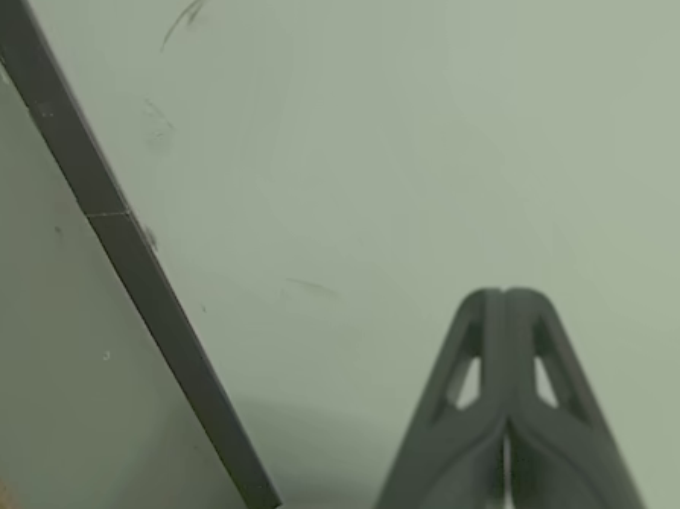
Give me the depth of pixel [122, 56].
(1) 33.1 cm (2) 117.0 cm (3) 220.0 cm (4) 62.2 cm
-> 4
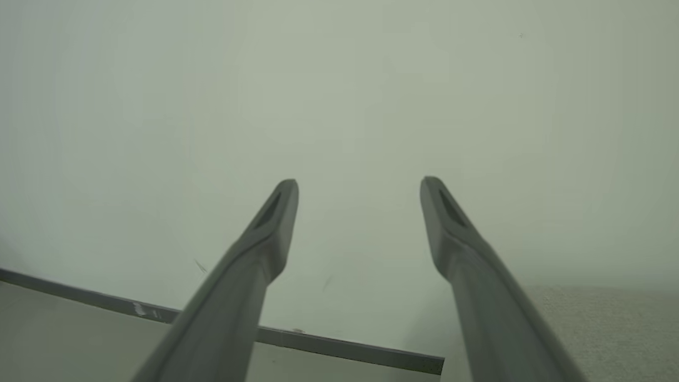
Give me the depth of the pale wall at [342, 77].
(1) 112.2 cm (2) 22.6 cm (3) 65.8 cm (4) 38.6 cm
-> 4
